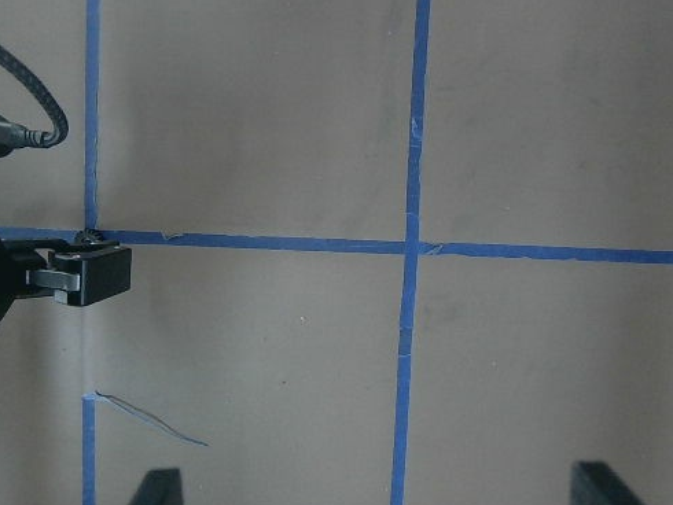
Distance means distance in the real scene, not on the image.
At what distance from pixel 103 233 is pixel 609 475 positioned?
1.391ft

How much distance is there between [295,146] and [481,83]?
14.5cm

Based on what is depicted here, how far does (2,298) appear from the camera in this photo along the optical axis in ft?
1.07

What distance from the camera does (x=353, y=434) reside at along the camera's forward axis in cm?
50.2

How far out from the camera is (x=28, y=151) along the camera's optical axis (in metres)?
0.48

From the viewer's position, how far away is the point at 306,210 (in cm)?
48.2

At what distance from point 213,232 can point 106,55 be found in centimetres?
15.3

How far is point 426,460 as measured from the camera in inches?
19.87

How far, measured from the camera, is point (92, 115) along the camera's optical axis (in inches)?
18.64

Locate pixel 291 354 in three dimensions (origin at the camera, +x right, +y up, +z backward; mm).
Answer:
(-35, -80, -495)

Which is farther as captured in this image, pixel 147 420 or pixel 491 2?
pixel 147 420

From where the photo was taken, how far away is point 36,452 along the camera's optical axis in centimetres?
50.5

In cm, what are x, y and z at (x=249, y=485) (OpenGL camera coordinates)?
(-7.0, -18.6, -50.8)

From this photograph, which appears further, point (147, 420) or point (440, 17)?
point (147, 420)

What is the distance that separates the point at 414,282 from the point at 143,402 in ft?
0.76

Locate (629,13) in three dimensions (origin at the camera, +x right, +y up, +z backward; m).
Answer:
(0.215, 0.176, -0.463)

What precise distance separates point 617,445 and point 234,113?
394 mm

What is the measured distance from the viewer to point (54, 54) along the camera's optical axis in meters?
0.47

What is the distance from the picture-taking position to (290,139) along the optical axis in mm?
475

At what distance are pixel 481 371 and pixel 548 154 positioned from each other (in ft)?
0.57
